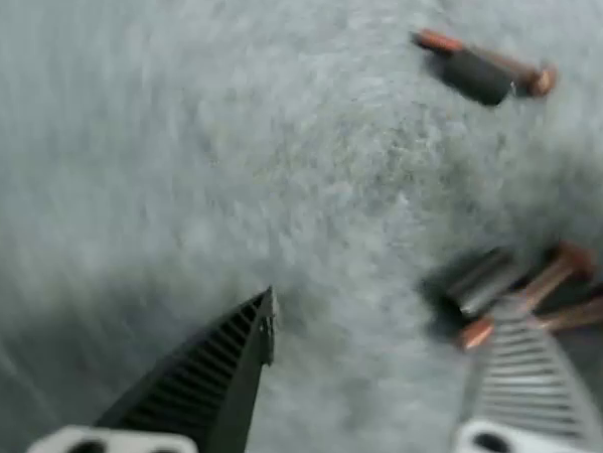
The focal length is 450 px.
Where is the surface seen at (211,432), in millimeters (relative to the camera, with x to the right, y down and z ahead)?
(-16, 37, 80)

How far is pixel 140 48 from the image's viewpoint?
21.9 cm

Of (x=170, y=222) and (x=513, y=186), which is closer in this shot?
(x=170, y=222)

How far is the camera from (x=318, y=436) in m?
0.16

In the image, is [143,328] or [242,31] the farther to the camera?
[242,31]

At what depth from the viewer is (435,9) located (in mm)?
256

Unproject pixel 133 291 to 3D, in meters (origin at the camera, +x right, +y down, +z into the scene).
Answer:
(-0.064, 0.025, 0.173)

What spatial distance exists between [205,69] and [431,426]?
18.2 centimetres

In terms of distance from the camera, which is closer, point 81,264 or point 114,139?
point 81,264

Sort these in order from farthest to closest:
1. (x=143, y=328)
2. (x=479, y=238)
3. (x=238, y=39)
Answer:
(x=238, y=39) → (x=479, y=238) → (x=143, y=328)

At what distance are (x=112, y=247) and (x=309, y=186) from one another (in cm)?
8.5

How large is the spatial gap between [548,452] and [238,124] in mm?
174

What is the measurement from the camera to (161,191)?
19.1cm

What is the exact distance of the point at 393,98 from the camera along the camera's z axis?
0.23 meters

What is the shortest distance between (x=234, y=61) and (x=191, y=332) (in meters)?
0.13

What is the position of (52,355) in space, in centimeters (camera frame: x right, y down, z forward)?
(-8.9, 4.6, 16.2)

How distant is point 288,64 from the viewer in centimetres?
22.6

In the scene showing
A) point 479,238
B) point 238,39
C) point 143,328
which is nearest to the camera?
point 143,328

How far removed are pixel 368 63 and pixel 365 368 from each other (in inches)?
5.92

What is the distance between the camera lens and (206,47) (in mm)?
224

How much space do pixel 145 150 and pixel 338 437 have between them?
0.14m

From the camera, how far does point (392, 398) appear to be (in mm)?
166

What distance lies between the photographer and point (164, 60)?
0.22 metres
